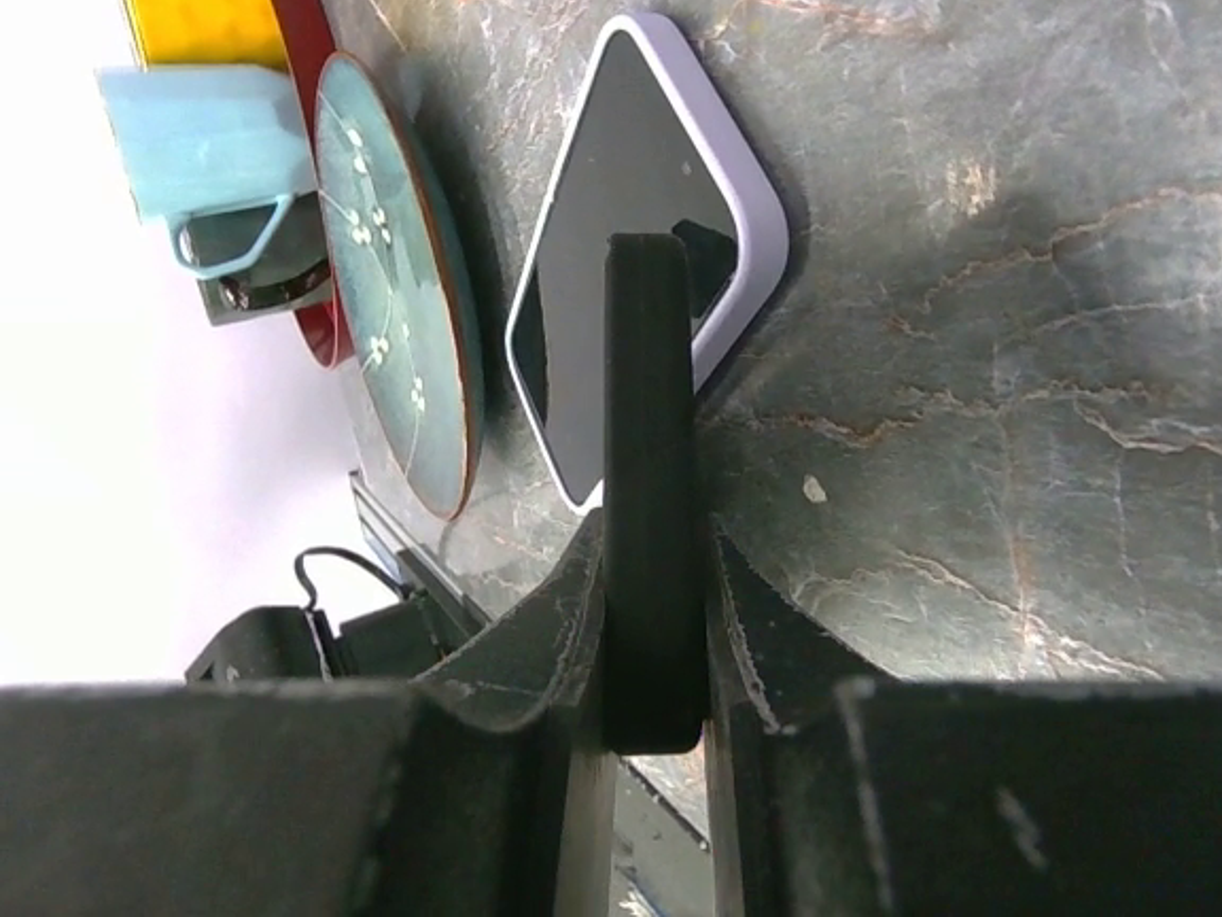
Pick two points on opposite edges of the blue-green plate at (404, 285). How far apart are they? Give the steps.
Real size ≈ 19.6 cm
Edge pixels: (336, 54), (466, 502)
Apparent size = sqrt((466 - 336)^2 + (502 - 54)^2) = 466 px
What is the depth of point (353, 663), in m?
0.515
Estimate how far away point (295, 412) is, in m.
0.787
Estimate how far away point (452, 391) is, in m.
0.389
